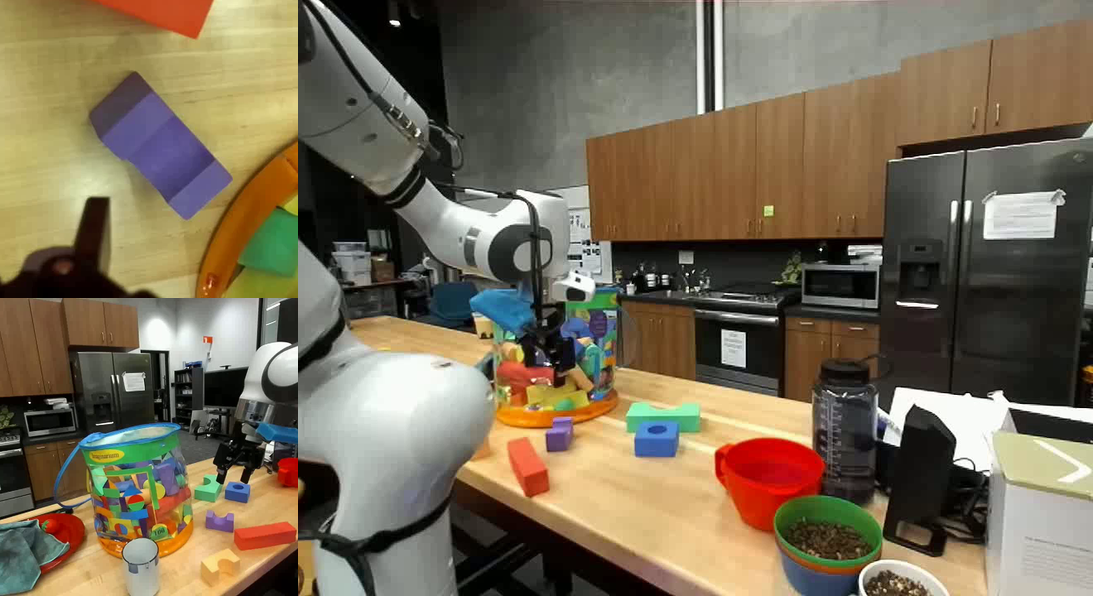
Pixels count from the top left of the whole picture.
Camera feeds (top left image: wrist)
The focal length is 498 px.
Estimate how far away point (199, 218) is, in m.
0.343
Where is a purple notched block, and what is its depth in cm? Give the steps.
Position in the image: (164, 149)
Endpoints: (107, 94), (207, 203)
Size in pixels = sqrt((207 - 107)**2 + (203 - 94)**2) = 148 px
Real size ~ 8.5 cm
Depth = focal length * real size / size in pixels = 498 * 8.5 / 148 = 28.6 cm
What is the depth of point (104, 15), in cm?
26.7
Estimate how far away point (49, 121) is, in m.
0.285
